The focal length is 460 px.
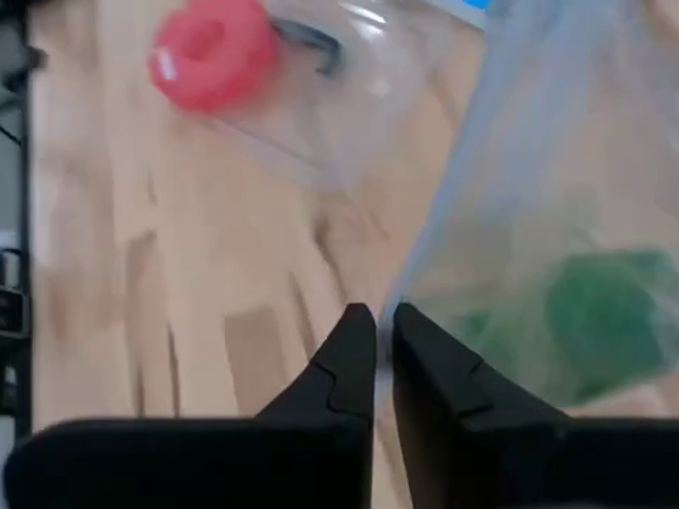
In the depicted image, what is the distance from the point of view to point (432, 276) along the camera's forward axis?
1.106 feet

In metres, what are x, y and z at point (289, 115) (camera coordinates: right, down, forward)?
(-0.045, -0.125, 0.413)

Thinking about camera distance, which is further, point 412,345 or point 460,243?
point 460,243

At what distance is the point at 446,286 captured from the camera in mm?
332

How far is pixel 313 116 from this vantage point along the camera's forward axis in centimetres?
40.5

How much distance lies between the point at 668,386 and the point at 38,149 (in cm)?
60.0

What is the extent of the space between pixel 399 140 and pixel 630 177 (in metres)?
0.167

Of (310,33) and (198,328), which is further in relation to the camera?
(310,33)

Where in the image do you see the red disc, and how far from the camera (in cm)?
[214,53], 41.5 cm

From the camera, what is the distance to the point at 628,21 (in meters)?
0.352

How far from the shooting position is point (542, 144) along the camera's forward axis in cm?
34.3

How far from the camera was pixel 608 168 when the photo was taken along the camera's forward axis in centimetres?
32.2

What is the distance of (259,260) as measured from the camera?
0.374 meters

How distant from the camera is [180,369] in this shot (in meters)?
0.363

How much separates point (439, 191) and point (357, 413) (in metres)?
0.308

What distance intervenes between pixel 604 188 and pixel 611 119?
0.182 feet

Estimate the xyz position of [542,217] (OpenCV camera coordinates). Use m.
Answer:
(0.144, -0.027, 0.327)

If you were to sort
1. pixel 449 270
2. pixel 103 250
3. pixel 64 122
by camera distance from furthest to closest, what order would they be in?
pixel 64 122 > pixel 103 250 > pixel 449 270
